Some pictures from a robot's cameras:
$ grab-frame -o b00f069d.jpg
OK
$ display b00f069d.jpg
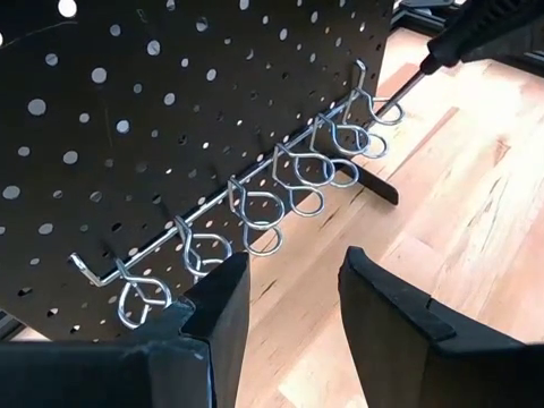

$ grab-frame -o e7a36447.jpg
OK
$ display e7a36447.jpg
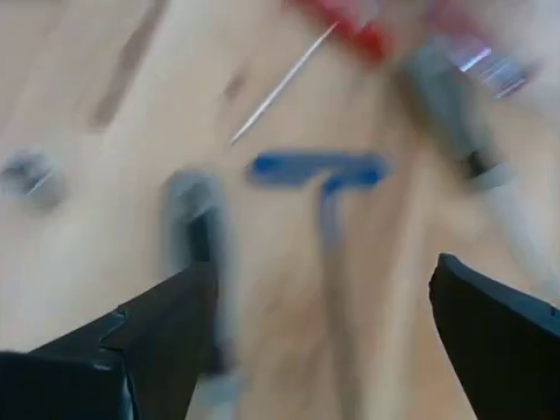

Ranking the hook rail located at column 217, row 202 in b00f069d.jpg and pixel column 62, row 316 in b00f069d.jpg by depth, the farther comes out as the hook rail located at column 217, row 202 in b00f069d.jpg.
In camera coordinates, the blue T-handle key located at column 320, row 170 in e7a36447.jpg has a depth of 0.22 metres.
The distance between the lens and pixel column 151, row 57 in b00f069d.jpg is 0.15 metres.
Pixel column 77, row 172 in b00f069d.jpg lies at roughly 0.16 metres from the camera.
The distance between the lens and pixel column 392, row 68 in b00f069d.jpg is 0.49 metres.
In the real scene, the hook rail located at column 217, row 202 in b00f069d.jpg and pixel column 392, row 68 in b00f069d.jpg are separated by 0.37 metres, point to point.
